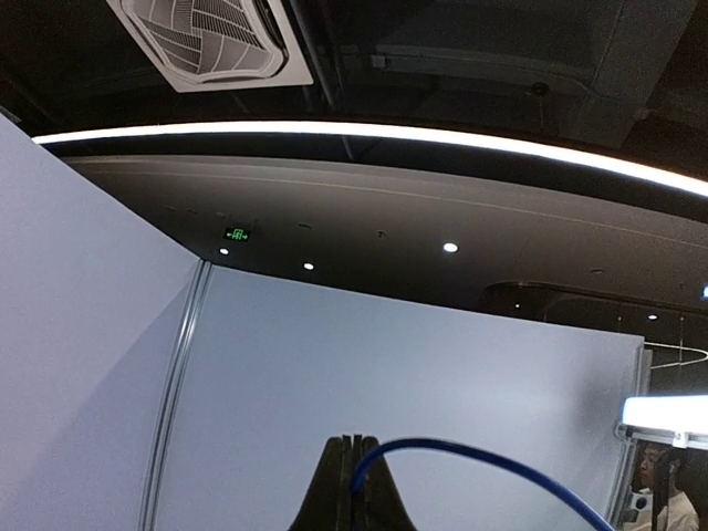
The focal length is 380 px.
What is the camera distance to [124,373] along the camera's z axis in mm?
670

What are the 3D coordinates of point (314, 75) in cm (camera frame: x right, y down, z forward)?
(-18.0, -92.8, 173.9)

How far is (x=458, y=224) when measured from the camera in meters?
2.734

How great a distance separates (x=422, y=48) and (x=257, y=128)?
1053 mm

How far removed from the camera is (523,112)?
204.4 centimetres

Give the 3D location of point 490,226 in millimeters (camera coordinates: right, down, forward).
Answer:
(1035, -252, 2653)

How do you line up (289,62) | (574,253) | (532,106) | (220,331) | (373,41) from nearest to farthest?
(220,331), (289,62), (373,41), (532,106), (574,253)

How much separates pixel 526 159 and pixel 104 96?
3.409 metres

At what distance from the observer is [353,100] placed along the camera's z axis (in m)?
2.313

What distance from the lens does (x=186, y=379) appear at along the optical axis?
0.832 m

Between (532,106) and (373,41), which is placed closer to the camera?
(373,41)

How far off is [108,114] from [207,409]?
126.25 inches

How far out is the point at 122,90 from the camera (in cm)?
249.1

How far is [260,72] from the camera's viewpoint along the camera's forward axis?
1722 millimetres

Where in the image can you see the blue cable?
(498, 459)

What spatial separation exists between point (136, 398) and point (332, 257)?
321.7 centimetres

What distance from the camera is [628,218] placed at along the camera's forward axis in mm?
2072

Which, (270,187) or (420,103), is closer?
(420,103)
